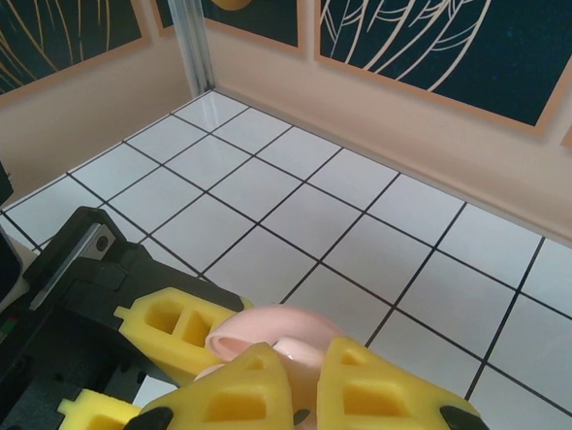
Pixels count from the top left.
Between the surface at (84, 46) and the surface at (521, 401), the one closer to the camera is the surface at (521, 401).
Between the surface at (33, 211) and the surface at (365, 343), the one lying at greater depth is the surface at (33, 211).
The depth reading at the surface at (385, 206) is 0.512 m.
